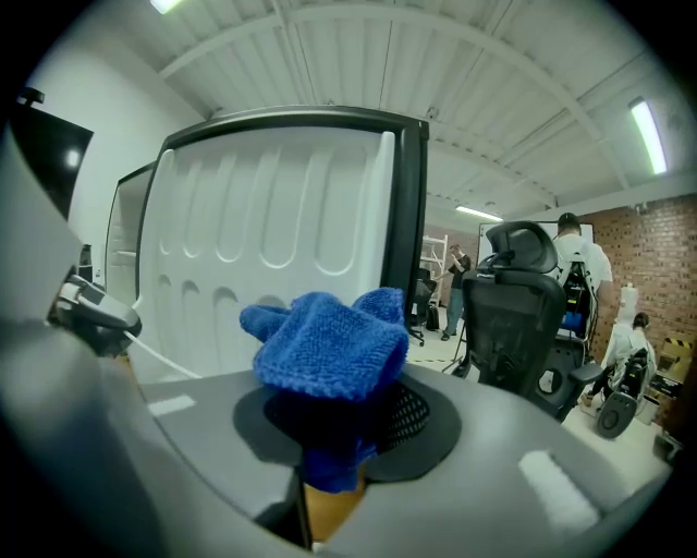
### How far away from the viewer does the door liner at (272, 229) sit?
6.4 inches.

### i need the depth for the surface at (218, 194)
6.1 inches.

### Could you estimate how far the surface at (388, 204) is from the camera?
6.0 inches.

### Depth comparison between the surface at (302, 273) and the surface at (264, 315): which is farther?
The surface at (302, 273).

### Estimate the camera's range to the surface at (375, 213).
6.0 inches.

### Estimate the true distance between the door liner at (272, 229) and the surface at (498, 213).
168.8 inches.

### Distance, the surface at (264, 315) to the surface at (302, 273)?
3.1 inches.

